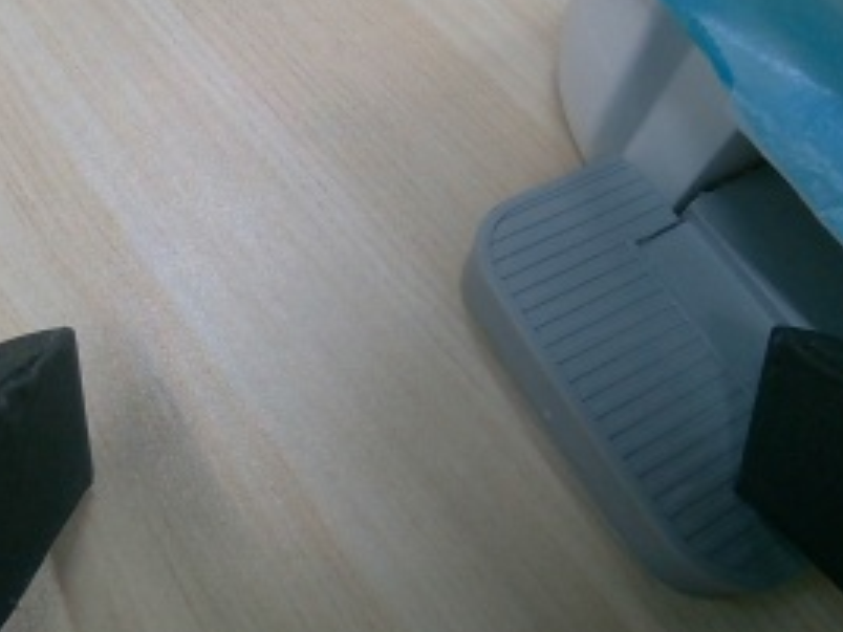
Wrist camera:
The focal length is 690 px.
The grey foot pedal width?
3.7 centimetres
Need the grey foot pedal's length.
6.4 centimetres
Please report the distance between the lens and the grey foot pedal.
10.5 centimetres
